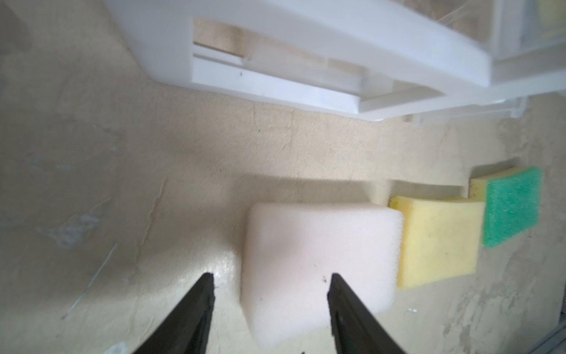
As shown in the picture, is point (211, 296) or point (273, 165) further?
point (273, 165)

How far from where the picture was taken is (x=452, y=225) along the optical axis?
181mm

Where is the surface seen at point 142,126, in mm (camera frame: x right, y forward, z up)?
(-69, 104, 22)

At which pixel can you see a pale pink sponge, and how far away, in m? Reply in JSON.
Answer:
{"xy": [319, 263], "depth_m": 0.114}

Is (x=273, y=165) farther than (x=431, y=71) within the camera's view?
Yes

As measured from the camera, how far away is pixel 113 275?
0.341 feet

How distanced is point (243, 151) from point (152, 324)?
0.107 meters

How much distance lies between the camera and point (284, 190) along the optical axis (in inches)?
5.40

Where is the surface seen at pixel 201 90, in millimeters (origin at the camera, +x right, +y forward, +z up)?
(-41, 113, 43)

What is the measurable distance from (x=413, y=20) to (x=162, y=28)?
7.8 cm

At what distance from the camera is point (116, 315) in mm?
106

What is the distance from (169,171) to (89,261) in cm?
5.6

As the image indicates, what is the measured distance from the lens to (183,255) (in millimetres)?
116

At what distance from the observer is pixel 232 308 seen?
5.12 inches

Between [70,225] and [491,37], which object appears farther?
[70,225]

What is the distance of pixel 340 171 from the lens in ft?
0.504

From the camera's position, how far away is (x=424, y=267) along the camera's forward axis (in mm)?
170

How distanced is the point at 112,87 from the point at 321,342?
0.216 meters
